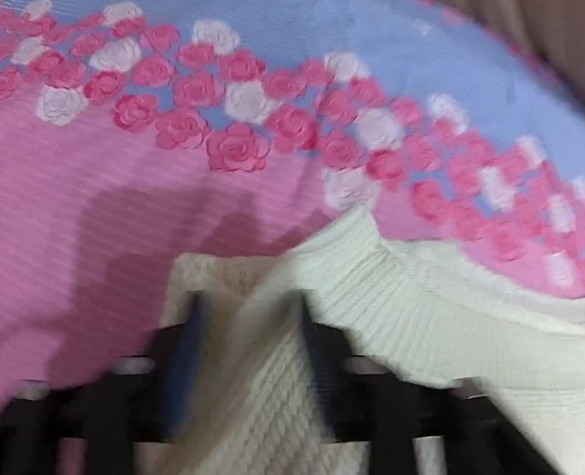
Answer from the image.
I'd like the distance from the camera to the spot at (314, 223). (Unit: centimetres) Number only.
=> 18.7
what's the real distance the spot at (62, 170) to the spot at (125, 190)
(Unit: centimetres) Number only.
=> 4.2
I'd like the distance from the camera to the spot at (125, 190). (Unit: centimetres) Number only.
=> 16.9
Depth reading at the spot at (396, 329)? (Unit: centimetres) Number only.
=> 16.4
